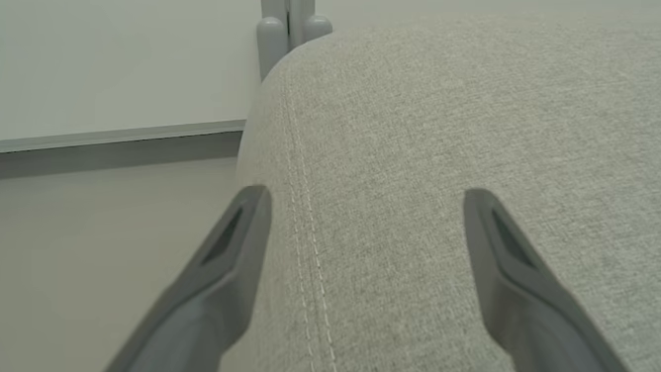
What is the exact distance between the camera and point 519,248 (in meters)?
0.090

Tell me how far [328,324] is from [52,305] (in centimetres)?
51.9

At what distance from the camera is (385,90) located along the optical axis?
0.261 meters

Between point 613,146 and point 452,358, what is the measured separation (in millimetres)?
121

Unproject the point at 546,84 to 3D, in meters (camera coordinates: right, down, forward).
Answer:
(0.111, -0.052, 0.243)

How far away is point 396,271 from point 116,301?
49.5 centimetres

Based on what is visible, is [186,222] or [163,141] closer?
[186,222]

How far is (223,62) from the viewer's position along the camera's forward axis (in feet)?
2.259

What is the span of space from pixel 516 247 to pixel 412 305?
0.244 feet

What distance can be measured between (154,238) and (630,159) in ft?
1.919

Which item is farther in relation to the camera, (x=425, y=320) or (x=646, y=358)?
(x=425, y=320)

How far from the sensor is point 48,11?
605 millimetres

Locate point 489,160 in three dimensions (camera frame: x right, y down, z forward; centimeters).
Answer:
(6.7, -1.0, 20.1)

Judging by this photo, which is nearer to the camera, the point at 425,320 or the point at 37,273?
the point at 425,320

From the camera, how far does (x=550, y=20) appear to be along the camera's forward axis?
0.323 m

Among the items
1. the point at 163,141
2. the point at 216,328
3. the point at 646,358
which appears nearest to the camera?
the point at 216,328

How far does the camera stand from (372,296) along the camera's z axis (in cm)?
16.7

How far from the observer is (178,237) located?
65.2 cm

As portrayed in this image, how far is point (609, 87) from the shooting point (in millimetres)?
236

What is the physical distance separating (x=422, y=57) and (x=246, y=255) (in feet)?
0.728

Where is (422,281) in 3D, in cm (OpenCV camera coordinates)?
(3.1, 3.2, 16.4)

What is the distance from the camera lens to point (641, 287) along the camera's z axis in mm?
145

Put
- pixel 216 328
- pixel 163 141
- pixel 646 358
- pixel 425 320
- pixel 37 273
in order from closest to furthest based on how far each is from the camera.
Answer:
pixel 216 328, pixel 646 358, pixel 425 320, pixel 37 273, pixel 163 141
